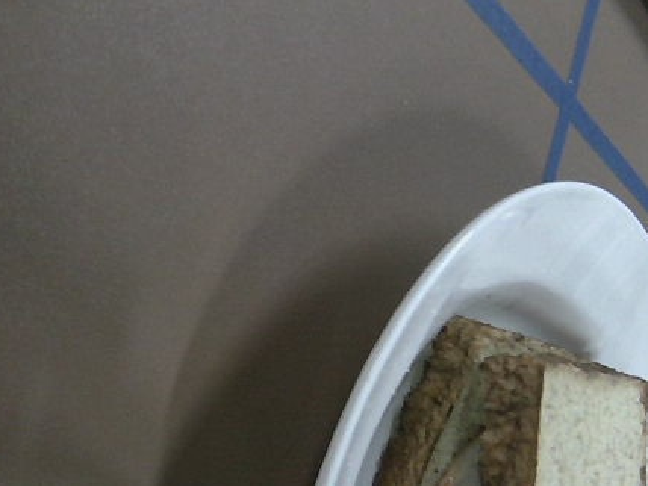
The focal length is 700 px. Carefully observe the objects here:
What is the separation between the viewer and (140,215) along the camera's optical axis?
0.469ft

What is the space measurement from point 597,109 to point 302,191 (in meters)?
0.168

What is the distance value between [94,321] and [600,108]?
23.3cm

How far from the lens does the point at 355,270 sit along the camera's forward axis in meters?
0.193

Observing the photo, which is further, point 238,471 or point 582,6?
point 582,6

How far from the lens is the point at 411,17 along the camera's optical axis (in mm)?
202

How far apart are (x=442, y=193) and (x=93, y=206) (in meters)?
0.117

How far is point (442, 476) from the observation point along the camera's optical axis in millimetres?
187

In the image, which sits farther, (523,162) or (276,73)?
(523,162)

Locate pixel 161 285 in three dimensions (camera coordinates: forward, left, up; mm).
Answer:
(148, 35, -9)

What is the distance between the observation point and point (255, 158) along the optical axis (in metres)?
0.164

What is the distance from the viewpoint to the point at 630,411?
23.2 centimetres

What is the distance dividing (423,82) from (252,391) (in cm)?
10.2

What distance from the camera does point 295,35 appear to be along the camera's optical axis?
0.171 metres

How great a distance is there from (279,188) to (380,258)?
0.044 metres

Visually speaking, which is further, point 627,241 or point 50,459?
point 627,241

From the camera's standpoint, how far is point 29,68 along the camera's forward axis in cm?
12.5

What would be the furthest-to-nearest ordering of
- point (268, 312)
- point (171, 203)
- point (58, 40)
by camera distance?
point (268, 312) → point (171, 203) → point (58, 40)

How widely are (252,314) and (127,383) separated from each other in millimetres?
36

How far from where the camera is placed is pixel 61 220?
13.1 cm

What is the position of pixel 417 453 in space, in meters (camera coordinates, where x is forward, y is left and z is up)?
(0.190, -0.025, -0.057)

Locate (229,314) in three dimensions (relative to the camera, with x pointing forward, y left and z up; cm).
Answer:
(16.2, 2.2, -1.6)

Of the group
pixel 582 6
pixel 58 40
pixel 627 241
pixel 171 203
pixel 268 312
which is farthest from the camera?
pixel 582 6
